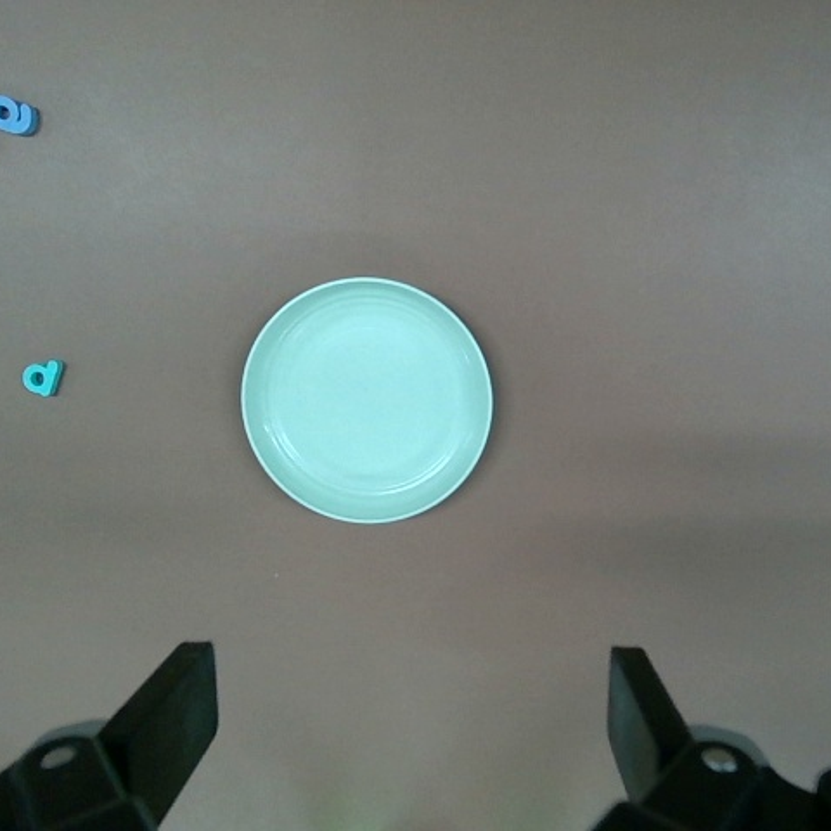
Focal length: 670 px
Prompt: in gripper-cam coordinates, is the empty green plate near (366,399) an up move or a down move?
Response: up

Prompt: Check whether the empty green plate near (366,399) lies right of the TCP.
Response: no

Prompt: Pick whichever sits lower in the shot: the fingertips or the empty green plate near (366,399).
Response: the fingertips

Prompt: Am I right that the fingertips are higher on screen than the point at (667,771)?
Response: yes

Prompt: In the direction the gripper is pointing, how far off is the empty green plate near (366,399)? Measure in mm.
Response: 396 mm

